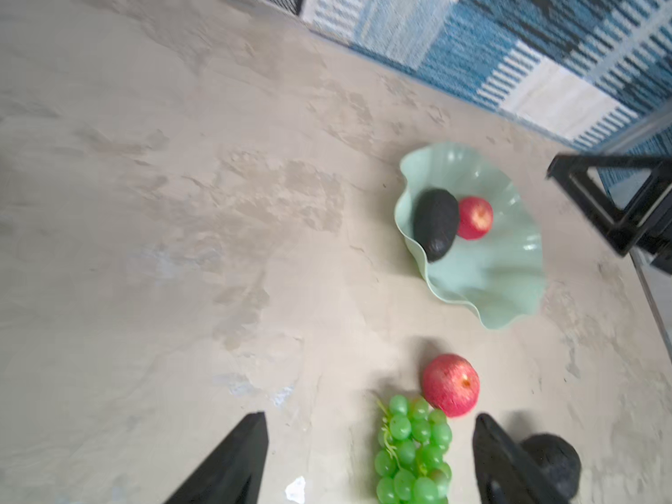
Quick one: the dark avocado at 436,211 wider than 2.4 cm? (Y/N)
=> Y
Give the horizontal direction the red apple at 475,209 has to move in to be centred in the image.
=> left
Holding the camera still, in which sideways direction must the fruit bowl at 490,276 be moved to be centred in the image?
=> left
